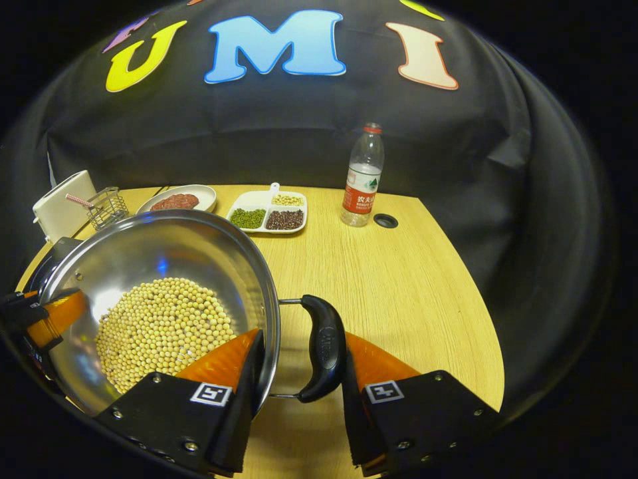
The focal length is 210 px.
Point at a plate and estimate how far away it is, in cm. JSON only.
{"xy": [255, 200], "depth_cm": 46.6}
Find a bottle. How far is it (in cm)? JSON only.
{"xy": [367, 152], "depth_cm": 32.1}
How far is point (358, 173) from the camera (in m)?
0.349
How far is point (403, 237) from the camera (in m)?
0.383
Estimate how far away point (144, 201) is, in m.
0.497
